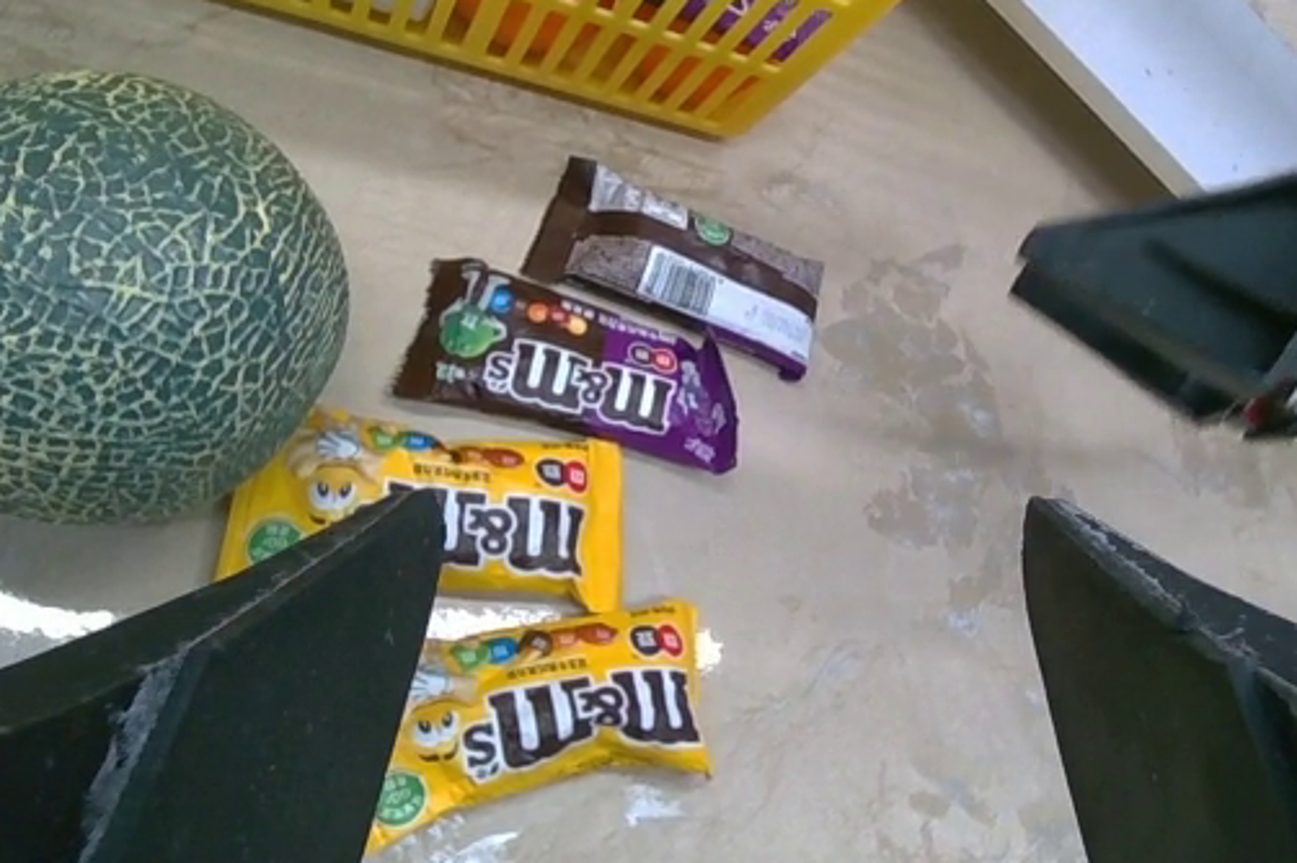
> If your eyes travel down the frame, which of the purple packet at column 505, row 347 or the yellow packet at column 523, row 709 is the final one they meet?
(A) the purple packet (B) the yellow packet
B
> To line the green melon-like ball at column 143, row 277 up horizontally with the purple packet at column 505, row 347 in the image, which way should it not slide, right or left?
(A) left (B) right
A
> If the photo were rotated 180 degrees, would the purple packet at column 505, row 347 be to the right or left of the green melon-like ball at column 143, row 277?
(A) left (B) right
A
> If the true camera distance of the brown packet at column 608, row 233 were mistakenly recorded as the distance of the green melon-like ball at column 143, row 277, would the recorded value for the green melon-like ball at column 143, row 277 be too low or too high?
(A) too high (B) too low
A
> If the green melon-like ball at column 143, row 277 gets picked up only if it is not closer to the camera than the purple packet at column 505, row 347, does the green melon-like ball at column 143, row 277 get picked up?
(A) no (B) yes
A
